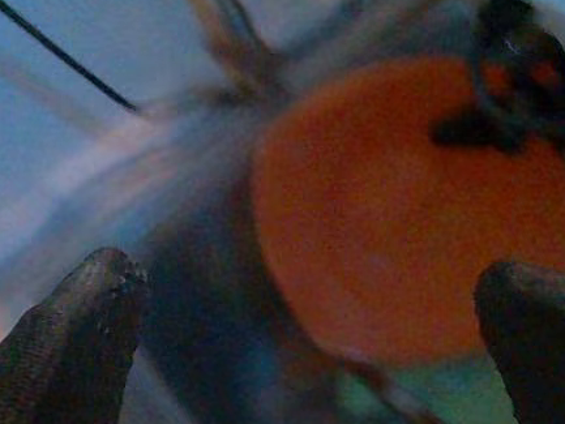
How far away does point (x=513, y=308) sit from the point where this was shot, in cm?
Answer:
Approx. 9.0 centimeters
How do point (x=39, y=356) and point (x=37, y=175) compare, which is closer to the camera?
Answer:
Point (x=39, y=356)
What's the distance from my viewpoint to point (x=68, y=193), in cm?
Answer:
Approx. 45.9 centimeters
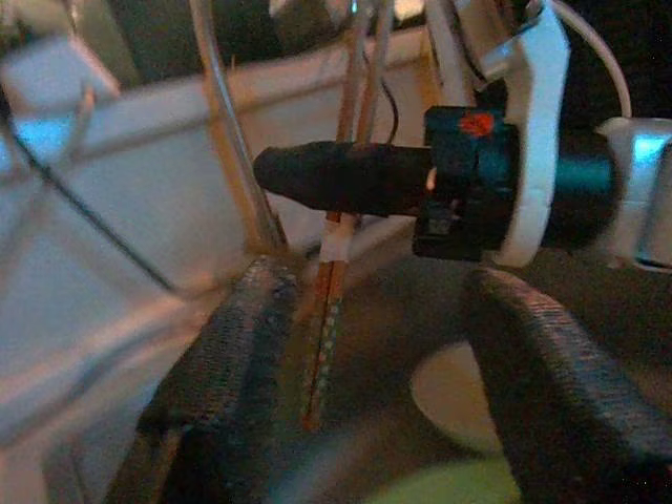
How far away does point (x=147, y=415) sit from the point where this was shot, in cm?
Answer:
Approx. 6.2 centimeters
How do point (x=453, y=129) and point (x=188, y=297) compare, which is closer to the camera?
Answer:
Point (x=453, y=129)
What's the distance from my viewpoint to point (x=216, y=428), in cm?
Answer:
Approx. 5.8 centimeters
